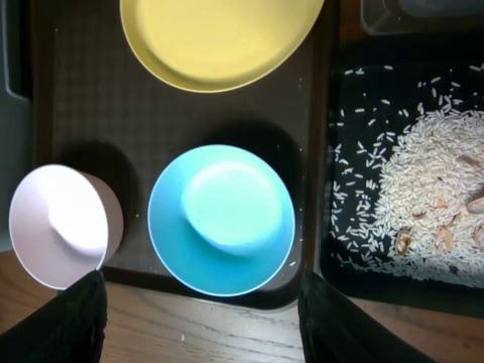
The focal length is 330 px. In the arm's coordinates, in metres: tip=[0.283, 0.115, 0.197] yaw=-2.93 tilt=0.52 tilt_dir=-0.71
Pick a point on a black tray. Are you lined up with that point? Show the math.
Black tray: pixel (421, 55)
Where the gripper would land: (275, 217)
Error right in the image ≈ 0.108 m
Error up in the image ≈ 0.128 m
Image right, in the arm's axes = (cos(yaw), sin(yaw)) = (cos(-2.93), sin(-2.93)) = (-0.978, -0.210)
Image up, in the arm's axes = (-sin(yaw), cos(yaw)) = (0.210, -0.978)
Move = error right × image right + error up × image up = 0.108 × (-0.978, -0.210) + 0.128 × (0.210, -0.978) = (-0.079, -0.148) m
New position = tip + move = (0.283, 0.115) + (-0.079, -0.148) = (0.204, -0.033) m
Length of the move = √((-0.079)² + (-0.148)²) = 0.168 m
Lined up (within 0.02 m)? 0.168 ≥ 0.02, so no
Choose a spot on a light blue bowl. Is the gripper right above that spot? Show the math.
Light blue bowl: pixel (220, 207)
Where the gripper would land: (275, 217)
Error right in the image ≈ -0.050 m
Error up in the image ≈ 0.007 m
Image right, in the arm's axes = (cos(yaw), sin(yaw)) = (cos(-2.93), sin(-2.93)) = (-0.978, -0.210)
Image up, in the arm's axes = (-sin(yaw), cos(yaw)) = (0.210, -0.978)
Move = error right × image right + error up × image up = -0.050 × (-0.978, -0.210) + 0.007 × (0.210, -0.978) = (0.050, 0.004) m
New position = tip + move = (0.283, 0.115) + (0.050, 0.004) = (0.333, 0.119) m
Length of the move = √(0.050² + 0.004²) = 0.050 m
Lined up (within 0.02 m)? 0.050 ≥ 0.02, so no
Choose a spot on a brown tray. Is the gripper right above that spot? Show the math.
Brown tray: pixel (119, 121)
Where the gripper would land: (275, 217)
Error right in the image ≈ -0.158 m
Error up in the image ≈ 0.090 m
Image right, in the arm's axes = (cos(yaw), sin(yaw)) = (cos(-2.93), sin(-2.93)) = (-0.978, -0.210)
Image up, in the arm's axes = (-sin(yaw), cos(yaw)) = (0.210, -0.978)
Move = error right × image right + error up × image up = -0.158 × (-0.978, -0.210) + 0.090 × (0.210, -0.978) = (0.173, -0.055) m
New position = tip + move = (0.283, 0.115) + (0.173, -0.055) = (0.456, 0.060) m
Length of the move = √(0.173² + (-0.055)²) = 0.182 m
Lined up (within 0.02 m)? 0.182 ≥ 0.02, so no
